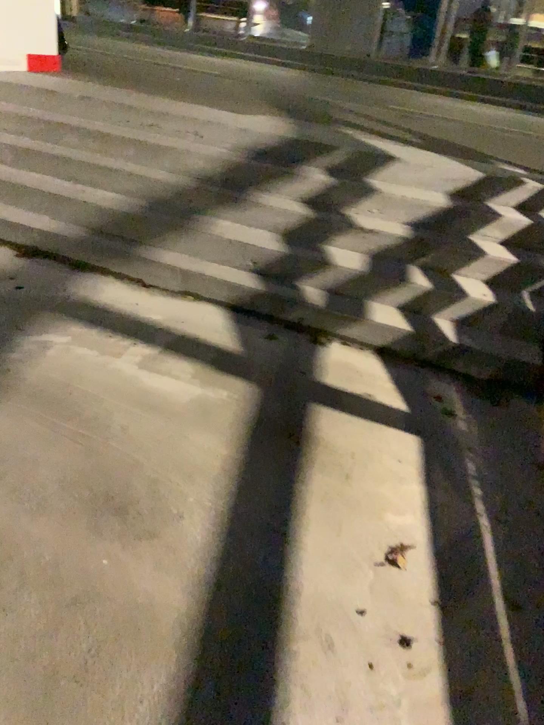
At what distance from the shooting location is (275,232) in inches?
148

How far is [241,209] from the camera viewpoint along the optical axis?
12.8 feet

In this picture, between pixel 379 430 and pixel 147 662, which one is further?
pixel 379 430

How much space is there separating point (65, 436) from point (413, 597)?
1.36 m

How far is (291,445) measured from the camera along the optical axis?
2445 mm

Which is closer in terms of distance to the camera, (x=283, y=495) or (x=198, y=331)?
(x=283, y=495)

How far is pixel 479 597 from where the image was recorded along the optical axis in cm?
184

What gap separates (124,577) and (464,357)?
2.14 m

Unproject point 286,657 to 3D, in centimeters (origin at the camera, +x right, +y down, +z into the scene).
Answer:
(4, 79, 157)

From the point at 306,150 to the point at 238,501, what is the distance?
2.84 metres

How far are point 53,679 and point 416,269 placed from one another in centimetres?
281

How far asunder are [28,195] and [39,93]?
1.22m

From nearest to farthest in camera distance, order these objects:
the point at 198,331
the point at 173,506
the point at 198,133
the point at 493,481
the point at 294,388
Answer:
the point at 173,506
the point at 493,481
the point at 294,388
the point at 198,331
the point at 198,133

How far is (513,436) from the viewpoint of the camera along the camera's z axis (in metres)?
2.71

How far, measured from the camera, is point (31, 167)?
14.0 ft

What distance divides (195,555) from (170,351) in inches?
52.6

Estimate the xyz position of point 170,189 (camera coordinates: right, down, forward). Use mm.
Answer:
(-687, -1123, 4082)

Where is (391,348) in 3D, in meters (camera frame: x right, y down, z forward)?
(0.65, -0.03, 3.23)

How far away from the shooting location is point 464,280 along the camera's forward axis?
11.3ft

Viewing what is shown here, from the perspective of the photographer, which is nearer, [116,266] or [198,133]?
[116,266]

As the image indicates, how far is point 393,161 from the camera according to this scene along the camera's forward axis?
404cm

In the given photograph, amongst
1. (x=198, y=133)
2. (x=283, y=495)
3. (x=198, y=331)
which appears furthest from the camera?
(x=198, y=133)

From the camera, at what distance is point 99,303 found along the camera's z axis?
3.38m
